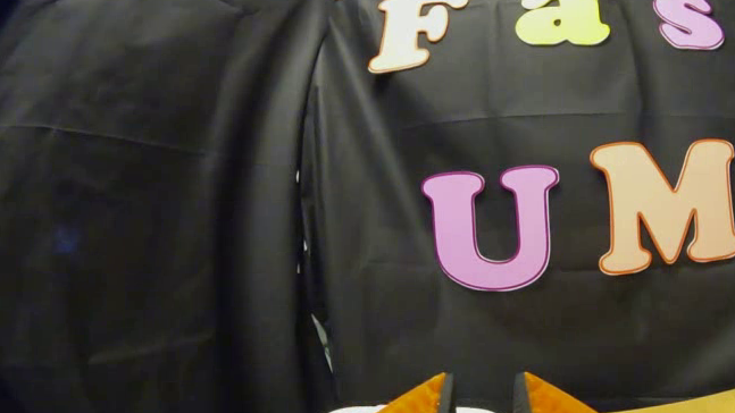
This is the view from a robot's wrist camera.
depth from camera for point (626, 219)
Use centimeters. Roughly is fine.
Roughly 54 cm
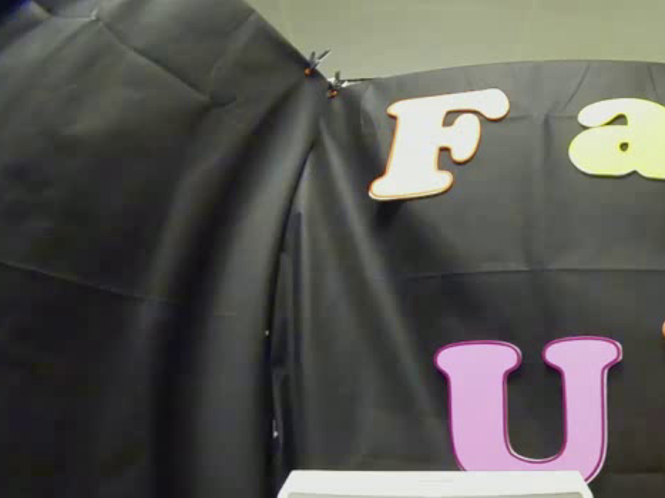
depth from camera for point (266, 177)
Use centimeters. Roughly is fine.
Roughly 88 cm
